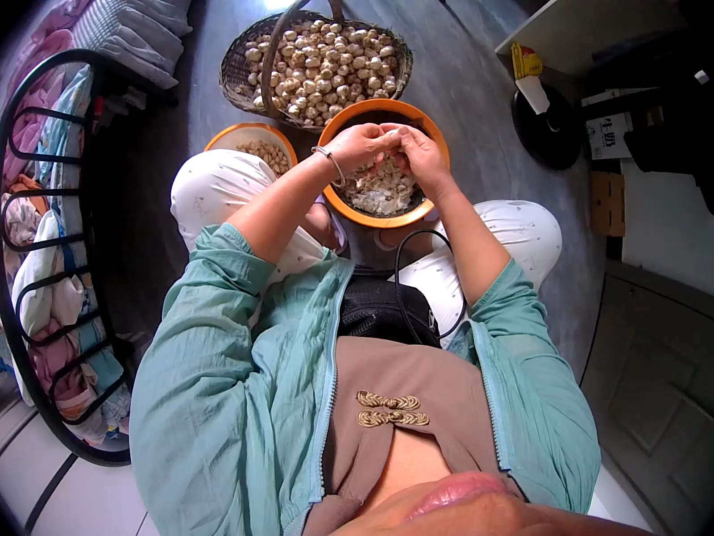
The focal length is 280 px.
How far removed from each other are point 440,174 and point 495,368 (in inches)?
10.50

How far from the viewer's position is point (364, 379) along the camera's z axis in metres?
0.238

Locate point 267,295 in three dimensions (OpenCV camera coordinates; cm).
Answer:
(-12.8, 4.0, 38.1)

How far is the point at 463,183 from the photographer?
2.675 ft

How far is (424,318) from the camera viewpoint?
38.7 centimetres

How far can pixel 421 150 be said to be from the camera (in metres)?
0.365

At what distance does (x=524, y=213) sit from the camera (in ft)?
1.269

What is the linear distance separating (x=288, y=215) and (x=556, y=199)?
3.257 ft

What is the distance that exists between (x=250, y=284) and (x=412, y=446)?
0.250m

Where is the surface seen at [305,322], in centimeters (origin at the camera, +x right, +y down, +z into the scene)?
(-5.1, 5.4, 26.8)

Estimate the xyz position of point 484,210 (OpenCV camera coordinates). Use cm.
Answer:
(22.3, -10.3, 43.7)

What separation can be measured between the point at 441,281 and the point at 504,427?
0.293 metres

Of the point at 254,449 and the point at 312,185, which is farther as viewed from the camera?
the point at 312,185

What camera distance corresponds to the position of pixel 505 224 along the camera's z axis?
1.299 ft

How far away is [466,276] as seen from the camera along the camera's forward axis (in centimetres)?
38.4

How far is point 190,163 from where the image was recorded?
1.046 feet

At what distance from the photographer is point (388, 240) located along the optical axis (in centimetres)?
77.4

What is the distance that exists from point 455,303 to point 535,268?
0.489 feet

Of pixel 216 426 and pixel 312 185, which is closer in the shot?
pixel 216 426

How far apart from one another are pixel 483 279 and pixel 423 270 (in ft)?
0.395

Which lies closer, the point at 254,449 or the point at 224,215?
the point at 254,449
